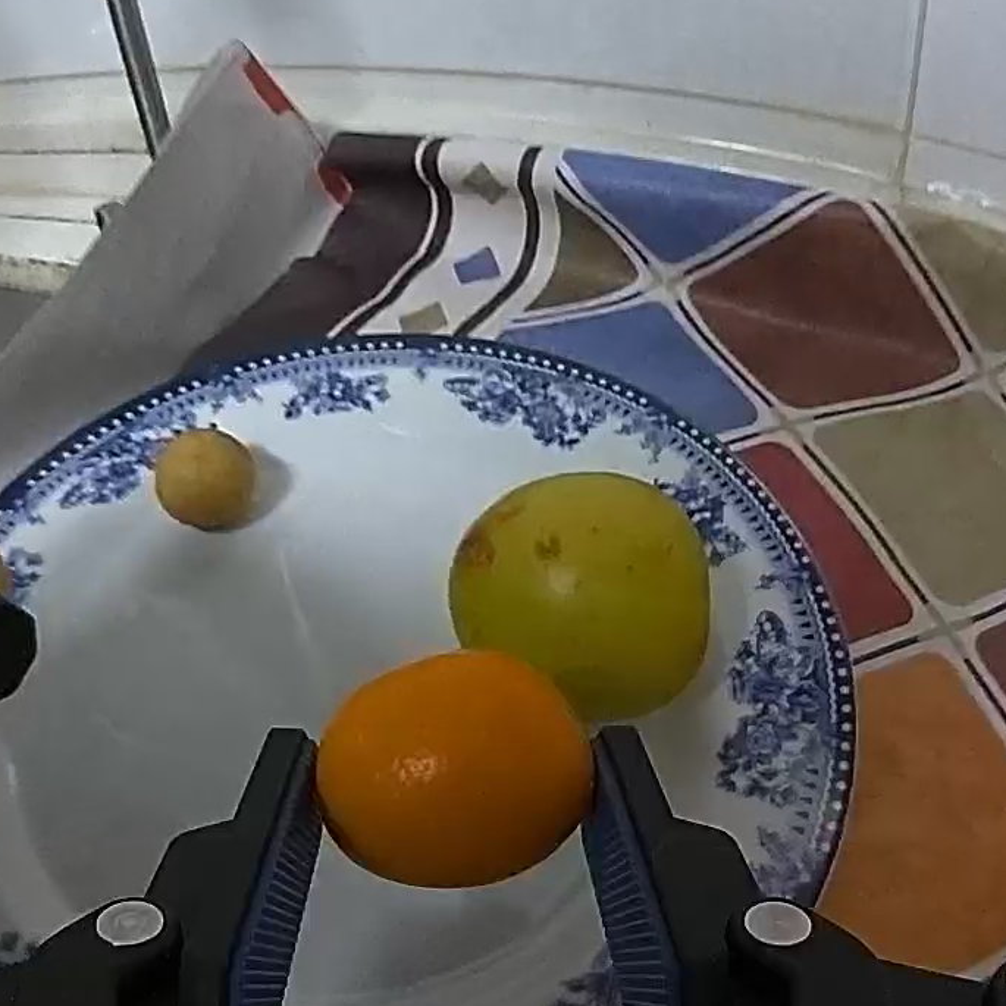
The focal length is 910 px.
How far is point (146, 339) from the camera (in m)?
0.269
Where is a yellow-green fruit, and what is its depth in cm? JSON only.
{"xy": [582, 596], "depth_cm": 15.2}
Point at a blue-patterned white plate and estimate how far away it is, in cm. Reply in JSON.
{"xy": [807, 718], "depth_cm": 16.5}
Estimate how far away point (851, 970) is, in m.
0.065
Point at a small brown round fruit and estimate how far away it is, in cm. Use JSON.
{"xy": [204, 479], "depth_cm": 21.8}
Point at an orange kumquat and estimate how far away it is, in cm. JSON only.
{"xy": [457, 770], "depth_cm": 10.2}
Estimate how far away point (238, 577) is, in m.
0.216
